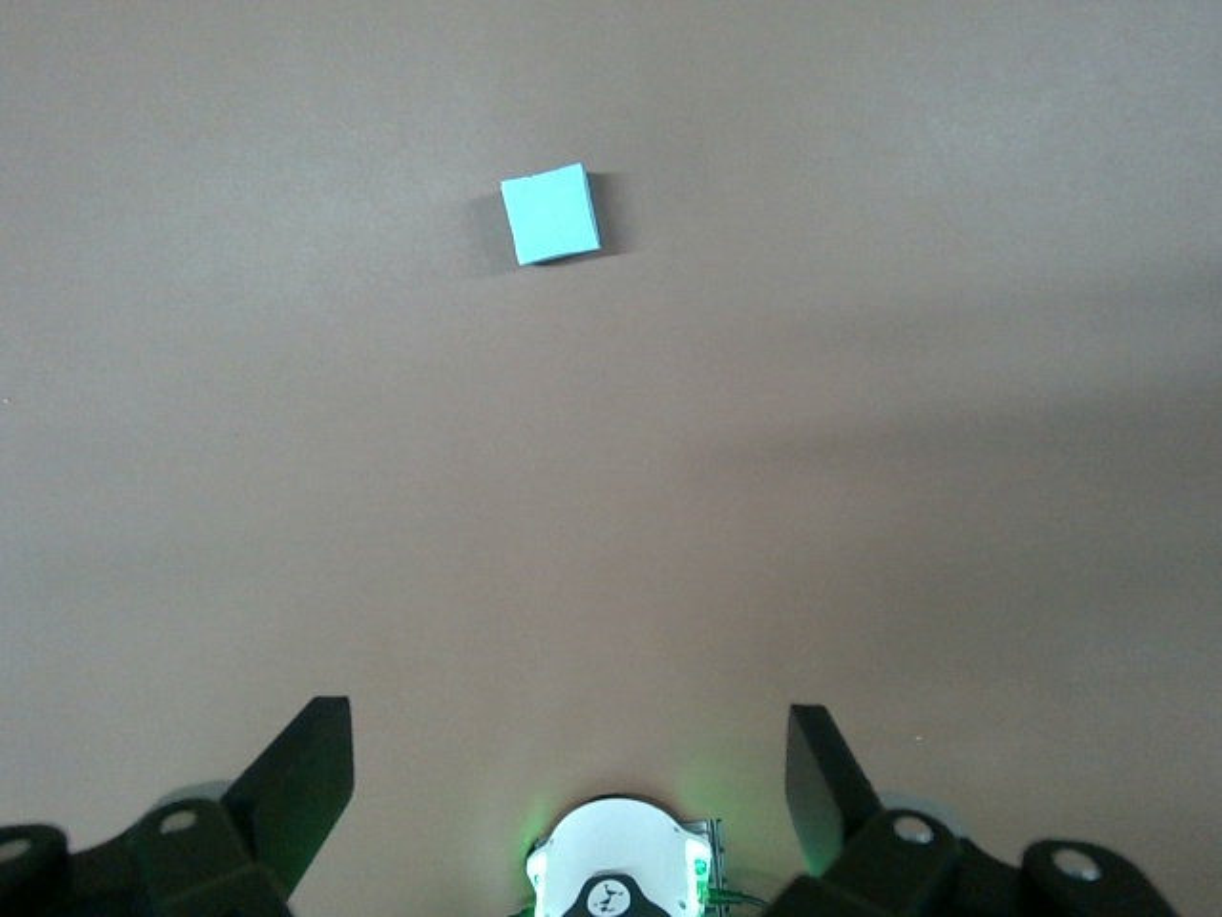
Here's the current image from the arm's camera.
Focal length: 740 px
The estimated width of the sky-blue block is 5.9 centimeters.
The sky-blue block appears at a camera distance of 52.6 centimeters.
